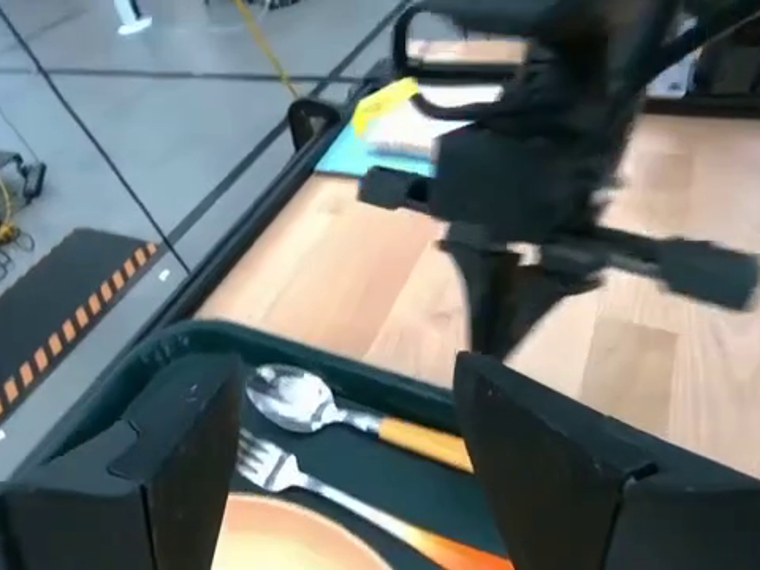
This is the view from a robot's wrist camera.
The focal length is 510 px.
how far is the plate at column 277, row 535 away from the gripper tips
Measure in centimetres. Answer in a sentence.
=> The gap between the jaw tips and the plate at column 277, row 535 is about 22.7 centimetres.
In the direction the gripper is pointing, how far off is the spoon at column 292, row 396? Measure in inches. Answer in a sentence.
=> The along-axis distance from the fingertips to the spoon at column 292, row 396 works out to 8.6 inches.
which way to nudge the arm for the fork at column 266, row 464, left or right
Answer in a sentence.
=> With the gripper as reference, the fork at column 266, row 464 sits to the left.
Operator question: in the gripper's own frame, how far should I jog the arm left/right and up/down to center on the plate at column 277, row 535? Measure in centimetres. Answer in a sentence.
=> The in-plane displacement from the gripper axis to the plate at column 277, row 535 amounts to 2.8 centimetres to the left and 18.1 centimetres down.
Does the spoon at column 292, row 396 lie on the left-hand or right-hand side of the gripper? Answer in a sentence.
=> Relative to the gripper, the spoon at column 292, row 396 is on the left.
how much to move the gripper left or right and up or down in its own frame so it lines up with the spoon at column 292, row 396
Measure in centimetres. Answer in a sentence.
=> Aligning the claw with the spoon at column 292, row 396 in the end effector's frame takes 2.2 centimetres to the left and 13.9 centimetres down.
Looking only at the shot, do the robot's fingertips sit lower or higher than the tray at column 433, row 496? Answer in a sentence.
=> The robot's fingertips are higher in the shot.
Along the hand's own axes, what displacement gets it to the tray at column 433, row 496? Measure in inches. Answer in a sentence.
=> The fingertips will meet the tray at column 433, row 496 after a gripper-frame move of 2.5 inches to the right, 6.5 inches down and 5.9 inches forward.
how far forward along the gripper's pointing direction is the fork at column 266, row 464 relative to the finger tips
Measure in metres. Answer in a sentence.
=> The forward distance from the fingertips along the tool axis to the fork at column 266, row 464 is 0.186 metres.
